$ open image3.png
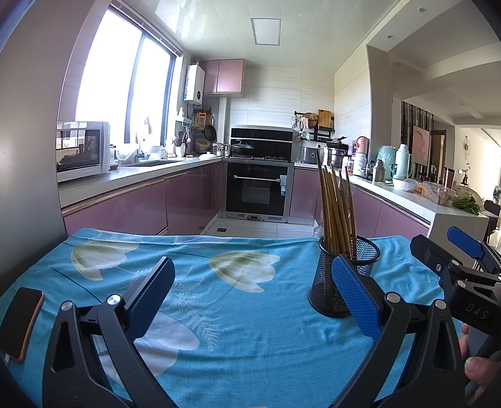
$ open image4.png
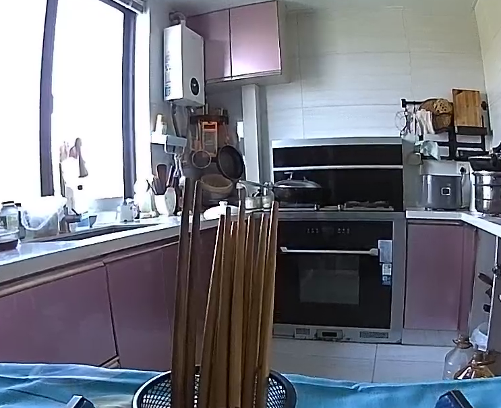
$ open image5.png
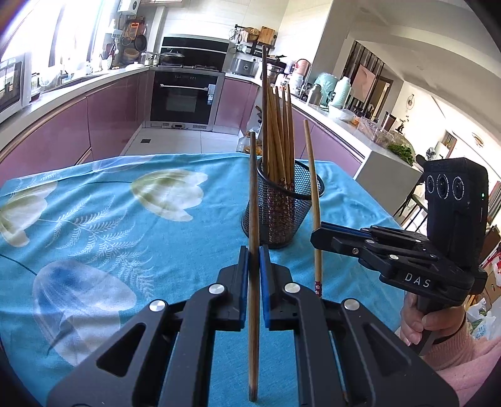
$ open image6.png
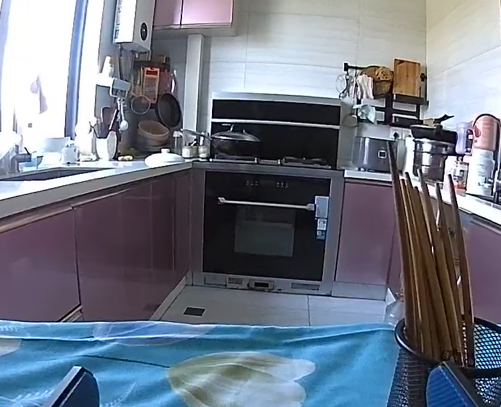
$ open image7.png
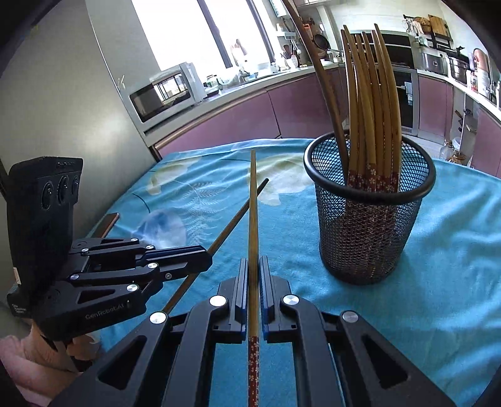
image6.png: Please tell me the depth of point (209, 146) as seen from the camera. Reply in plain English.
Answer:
Point (209, 146) is at a depth of 278cm.
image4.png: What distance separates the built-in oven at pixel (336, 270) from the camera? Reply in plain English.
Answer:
From where the picture was taken, the built-in oven at pixel (336, 270) is about 238cm away.
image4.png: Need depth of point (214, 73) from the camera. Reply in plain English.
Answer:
The z-distance from the camera to point (214, 73) is 289cm.
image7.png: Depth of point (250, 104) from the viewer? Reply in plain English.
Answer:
The estimated depth of point (250, 104) from the camera is 90cm.
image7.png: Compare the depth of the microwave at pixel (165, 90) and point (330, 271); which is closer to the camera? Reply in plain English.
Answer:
Out of the microwave at pixel (165, 90) and point (330, 271), closest to the camera is point (330, 271).
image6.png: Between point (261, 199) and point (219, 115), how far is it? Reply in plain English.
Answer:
Going straight from point (219, 115) to point (261, 199) covers 77cm.
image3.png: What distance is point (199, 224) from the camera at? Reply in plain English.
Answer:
The photo places point (199, 224) at a depth of 189cm.
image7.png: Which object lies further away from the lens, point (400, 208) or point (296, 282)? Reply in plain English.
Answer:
Of point (400, 208) and point (296, 282), the one with the larger depth is point (296, 282).
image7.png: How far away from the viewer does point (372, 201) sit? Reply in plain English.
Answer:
The distance from the camera to point (372, 201) comes out to 8cm.
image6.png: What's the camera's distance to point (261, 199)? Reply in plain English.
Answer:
Measured from the camera, point (261, 199) is 247cm away.
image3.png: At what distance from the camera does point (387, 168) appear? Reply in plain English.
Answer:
The depth at point (387, 168) is 137cm.
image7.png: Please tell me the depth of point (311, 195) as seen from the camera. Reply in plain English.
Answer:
The z-distance from the camera to point (311, 195) is 23cm.
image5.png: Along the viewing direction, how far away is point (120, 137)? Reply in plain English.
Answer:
Point (120, 137) is at a depth of 130cm.
